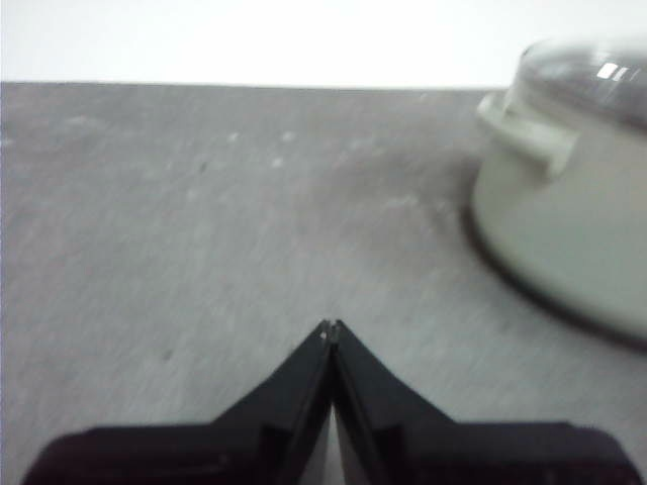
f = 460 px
- Give me the side offset to the pot at (x=571, y=202), measured from the fingertips.
(1) right: 14.7 centimeters
(2) left: 14.7 centimeters
- (1)
- Along the gripper's pointing direction, how far is the fingertip plane from the pot at (x=571, y=202)?
(1) 15.8 centimeters
(2) 28.6 centimeters
- (1)
